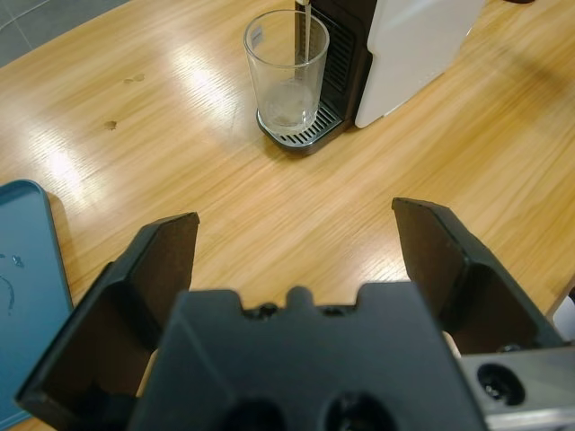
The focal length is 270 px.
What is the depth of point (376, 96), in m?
0.283
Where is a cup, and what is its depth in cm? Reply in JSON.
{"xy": [286, 69], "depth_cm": 21.5}
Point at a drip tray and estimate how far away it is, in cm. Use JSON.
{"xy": [300, 143], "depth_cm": 28.9}
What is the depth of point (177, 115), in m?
0.332
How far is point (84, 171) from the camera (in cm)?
30.2
